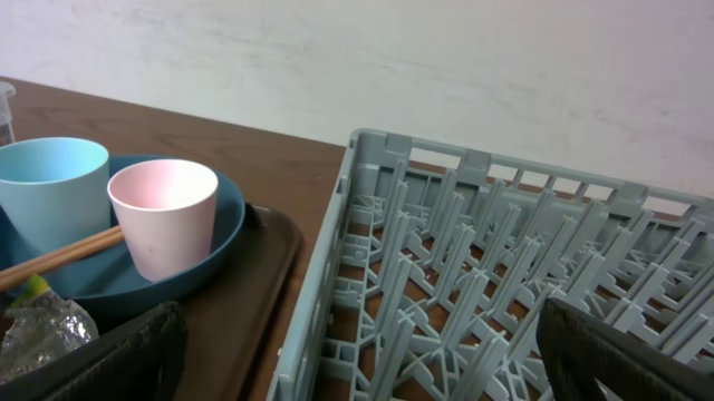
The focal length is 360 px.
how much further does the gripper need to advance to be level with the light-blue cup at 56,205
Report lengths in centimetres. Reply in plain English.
Along the gripper's pointing direction, the light-blue cup at 56,205 lies ahead of the fingertips by 15.8 cm.

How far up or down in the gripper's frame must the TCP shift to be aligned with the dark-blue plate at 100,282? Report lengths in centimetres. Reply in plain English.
The gripper's vertical error to the dark-blue plate at 100,282, expressed in its own frame, is 10.7 cm down.

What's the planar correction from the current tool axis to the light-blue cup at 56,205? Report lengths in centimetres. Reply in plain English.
In the gripper's own frame, pointing the fingers straight at the light-blue cup at 56,205 calls for a shift of 21.4 cm left and 4.0 cm down.

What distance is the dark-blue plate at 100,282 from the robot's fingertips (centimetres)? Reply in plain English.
The dark-blue plate is located 27.7 cm from the end effector's fingertips.

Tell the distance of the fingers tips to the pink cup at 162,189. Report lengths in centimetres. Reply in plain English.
Distance from the fingertips to the pink cup at 162,189: 26.6 cm.

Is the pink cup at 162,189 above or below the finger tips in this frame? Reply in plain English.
In the frame, the pink cup at 162,189 is above the finger tips.

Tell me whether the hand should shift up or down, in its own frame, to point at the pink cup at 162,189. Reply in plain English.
In the tool frame, the vertical direction toward the pink cup at 162,189 is down.

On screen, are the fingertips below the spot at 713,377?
No.

